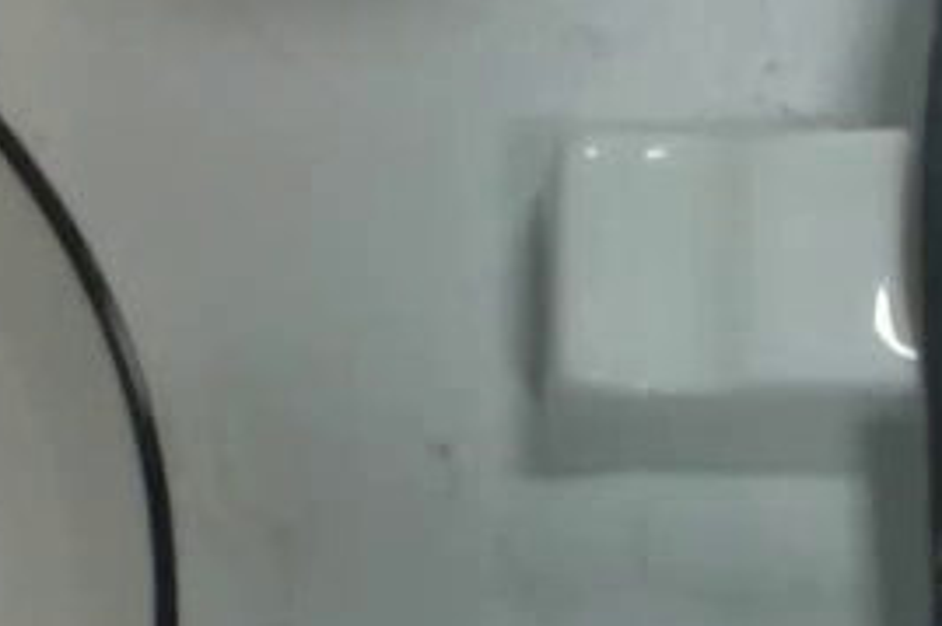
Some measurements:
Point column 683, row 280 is 1.5 centimeters above the table.
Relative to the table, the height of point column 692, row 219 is 1.5 centimeters.
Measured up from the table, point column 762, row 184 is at 1.5 centimeters.
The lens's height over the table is 24.3 centimeters.
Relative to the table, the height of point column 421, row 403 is 0.0 centimeters.
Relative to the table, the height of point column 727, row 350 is 1.5 centimeters.
